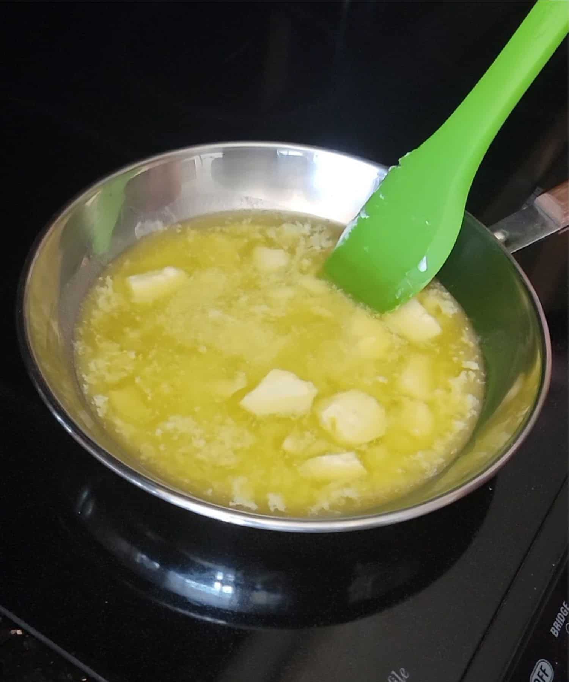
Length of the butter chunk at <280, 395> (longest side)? 1.4 inches.
